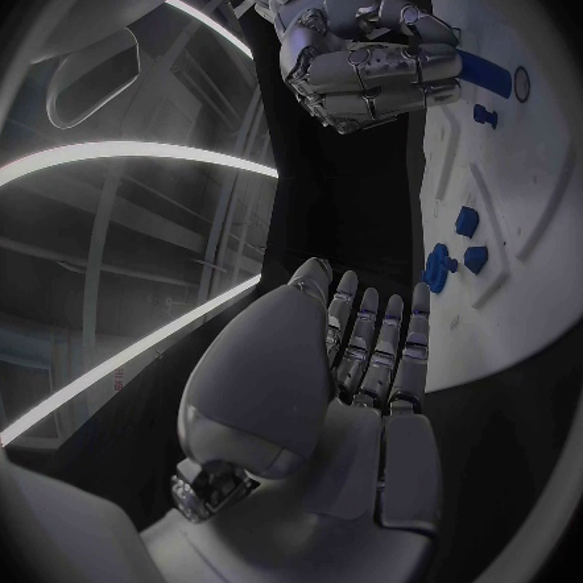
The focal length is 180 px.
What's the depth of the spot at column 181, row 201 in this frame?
1.90 m
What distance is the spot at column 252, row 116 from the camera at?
2.02 m
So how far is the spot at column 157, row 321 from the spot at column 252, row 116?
2.65 m
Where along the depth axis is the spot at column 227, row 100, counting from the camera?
1.94 m
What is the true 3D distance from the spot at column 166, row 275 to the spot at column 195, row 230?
0.63 m
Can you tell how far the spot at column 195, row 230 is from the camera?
2.20 m
